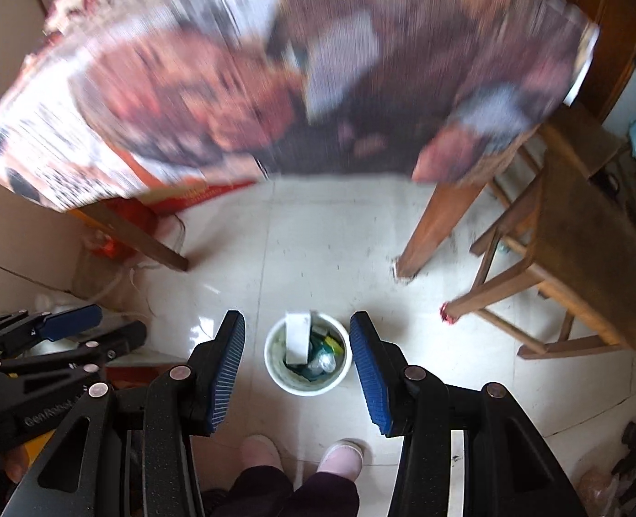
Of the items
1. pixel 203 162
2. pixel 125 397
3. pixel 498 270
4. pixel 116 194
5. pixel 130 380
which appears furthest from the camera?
pixel 498 270

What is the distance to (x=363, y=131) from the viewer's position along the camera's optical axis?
8.21 inches

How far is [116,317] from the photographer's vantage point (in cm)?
74.0

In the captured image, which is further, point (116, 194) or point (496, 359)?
point (496, 359)

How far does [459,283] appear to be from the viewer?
75.0 cm

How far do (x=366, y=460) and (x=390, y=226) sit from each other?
0.680 metres

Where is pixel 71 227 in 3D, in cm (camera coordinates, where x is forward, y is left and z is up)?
(75.7, 92.3, 10.9)

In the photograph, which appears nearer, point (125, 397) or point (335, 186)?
point (125, 397)

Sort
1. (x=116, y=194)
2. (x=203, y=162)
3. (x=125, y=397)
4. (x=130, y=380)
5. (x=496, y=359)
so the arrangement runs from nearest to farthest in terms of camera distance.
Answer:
(x=125, y=397) → (x=203, y=162) → (x=116, y=194) → (x=130, y=380) → (x=496, y=359)

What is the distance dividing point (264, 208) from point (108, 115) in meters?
0.711

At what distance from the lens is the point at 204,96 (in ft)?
0.555

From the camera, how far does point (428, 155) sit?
230 mm

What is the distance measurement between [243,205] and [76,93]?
759 millimetres

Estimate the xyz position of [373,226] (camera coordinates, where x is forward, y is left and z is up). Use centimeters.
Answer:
(82.7, -16.7, 9.3)

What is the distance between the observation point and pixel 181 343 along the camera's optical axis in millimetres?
768

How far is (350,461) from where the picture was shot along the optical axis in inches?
22.91

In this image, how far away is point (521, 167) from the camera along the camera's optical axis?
0.811 meters

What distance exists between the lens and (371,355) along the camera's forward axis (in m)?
0.092

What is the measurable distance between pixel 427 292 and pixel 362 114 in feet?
2.161

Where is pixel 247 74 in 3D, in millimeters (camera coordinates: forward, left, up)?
(154, 44, 122)

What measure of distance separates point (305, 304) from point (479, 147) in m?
0.639

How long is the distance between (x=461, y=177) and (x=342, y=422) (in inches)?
26.32

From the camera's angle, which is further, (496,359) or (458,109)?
(496,359)
